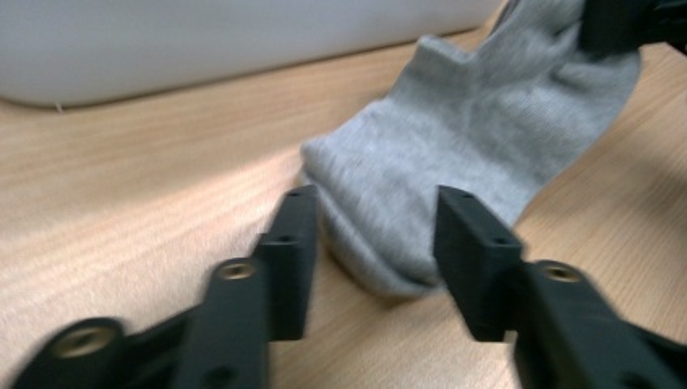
So how far away from us is the spot at (640, 239) in this picture (m)? Number only. -> 0.169
Depth of the spot at (514, 114) from the viewer (m)? Number only. -> 0.146
Next: the spot at (326, 208) or the sock @ (477, 138), which is closer to the camera? -> spot at (326, 208)
